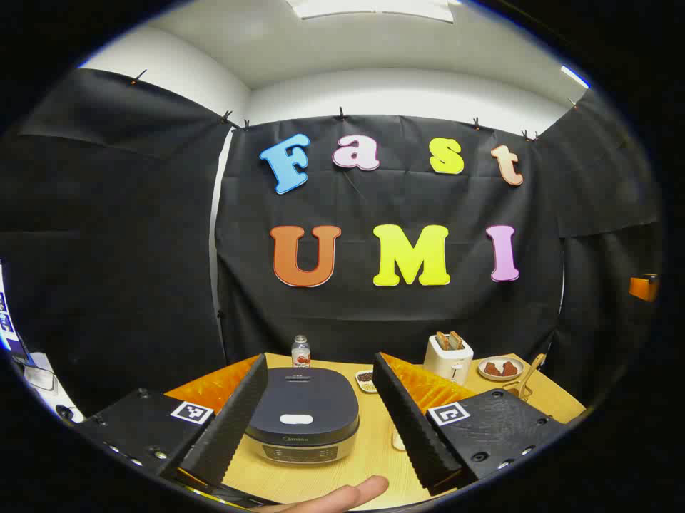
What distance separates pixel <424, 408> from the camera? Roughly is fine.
0.07 meters
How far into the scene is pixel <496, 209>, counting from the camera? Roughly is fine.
0.93 meters
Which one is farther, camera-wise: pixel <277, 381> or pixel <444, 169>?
pixel <444, 169>
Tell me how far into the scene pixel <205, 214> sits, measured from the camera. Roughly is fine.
0.93 meters
